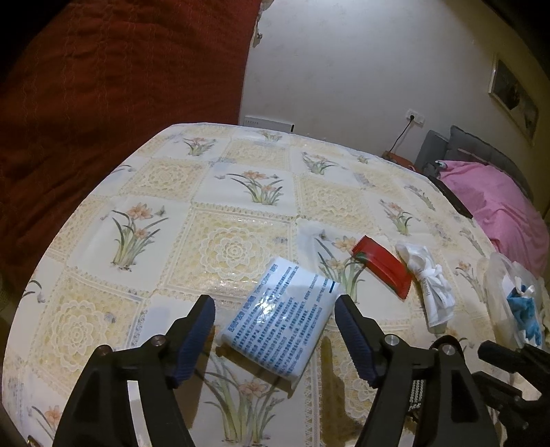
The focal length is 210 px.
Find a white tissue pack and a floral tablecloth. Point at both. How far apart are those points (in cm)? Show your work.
White tissue pack: pixel (282, 323), depth ≈ 11.6 cm
Floral tablecloth: pixel (241, 193), depth ≈ 22.8 cm
Offset in the image plane ≈ 11.0 cm
Depth offset = 22.8 − 11.6 = 11.2 cm
Total distance = √(offset in the image plane² + depth offset²) = √(11.0² + 11.2²) = 15.7 cm
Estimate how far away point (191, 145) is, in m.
0.30
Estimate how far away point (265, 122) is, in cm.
153.1
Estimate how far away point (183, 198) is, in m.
0.20
